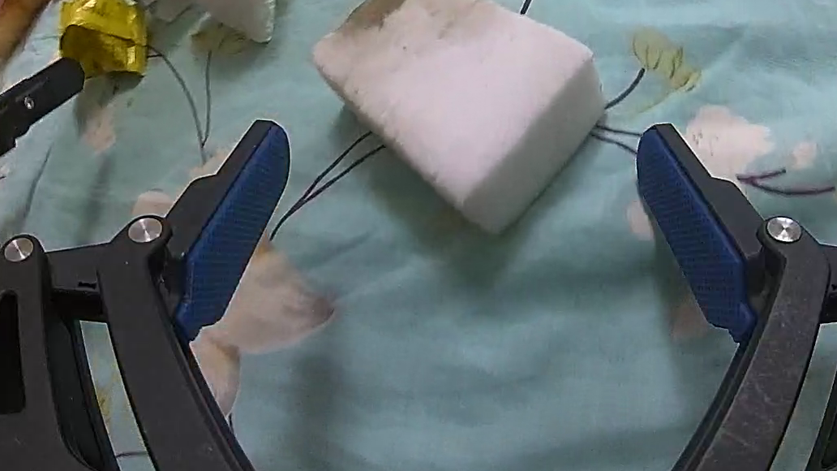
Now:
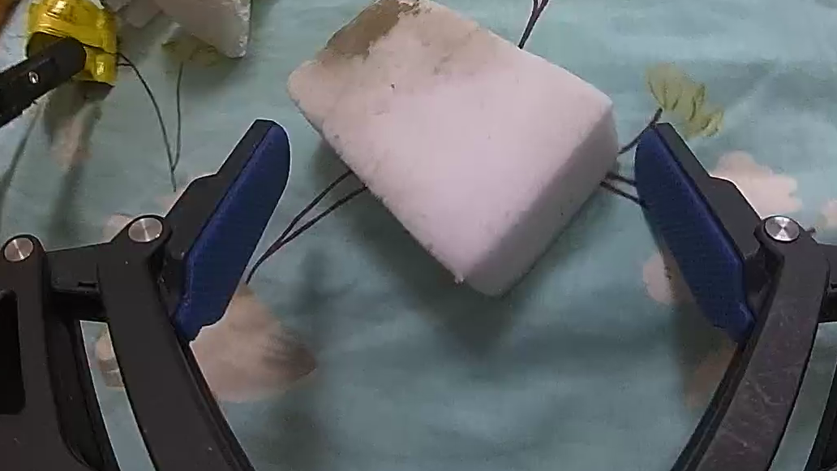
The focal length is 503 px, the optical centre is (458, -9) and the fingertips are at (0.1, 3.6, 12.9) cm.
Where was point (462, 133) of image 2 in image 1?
[464, 83]
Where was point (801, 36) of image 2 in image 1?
[773, 3]
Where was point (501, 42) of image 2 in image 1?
[499, 9]
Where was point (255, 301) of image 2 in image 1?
[277, 255]
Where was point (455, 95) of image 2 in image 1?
[458, 53]
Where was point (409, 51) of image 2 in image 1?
[419, 19]
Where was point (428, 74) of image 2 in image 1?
[435, 37]
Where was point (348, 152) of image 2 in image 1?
[365, 103]
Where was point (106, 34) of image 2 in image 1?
[137, 28]
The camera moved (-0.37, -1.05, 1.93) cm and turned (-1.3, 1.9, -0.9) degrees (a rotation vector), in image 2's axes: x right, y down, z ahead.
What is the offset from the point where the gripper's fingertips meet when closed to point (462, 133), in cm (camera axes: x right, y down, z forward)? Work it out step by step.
Same point in image 1: (464, 83)
Lens distortion: small
Without the rotation = (464, 83) rotated by (1.3, -1.9, 0.9) degrees = (446, 71)
Shift in y = 71 − 133 = -62 px
Pixels from centre = 71 − (-9) = 80 px
Depth = (focal length × move down − pixels from centre × move ahead) ÷ shift = (503 × (-1.05) − 80 × 1.93) ÷ (-62) = (-528.15 − 154.4) ÷ (-62) = -682.55 ÷ (-62) = 11.0 cm
Right of the camera = (x − centre x) × depth ÷ focal length = (462 − 458) × 11.0 ÷ 503 = 0.1 cm
Down from the camera = (y − centre y) × depth ÷ focal length = (133 − (-9)) × 11.0 ÷ 503 = 3.1 cm
Offset = (right, down, depth) − fingertips = (0.1, 3.1, 11.0) − (0.1, 3.6, 12.9) = (0.0, -0.5, -1.9) cm
Between the fingers? yes
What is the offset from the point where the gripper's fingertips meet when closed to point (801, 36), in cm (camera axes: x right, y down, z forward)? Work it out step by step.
Same point in image 1: (773, 3)
Lens distortion: too large to triangulate
Estimated depth ≈ 11.6 cm
Right of the camera ≈ 9.6 cm
Down from the camera ≈ 1.3 cm
Offset = (right, down, depth) − fingertips = (9.6, 1.3, 11.6) − (0.1, 3.6, 12.9) = (9.5, -2.3, -1.3) cm
Between the fingers? no
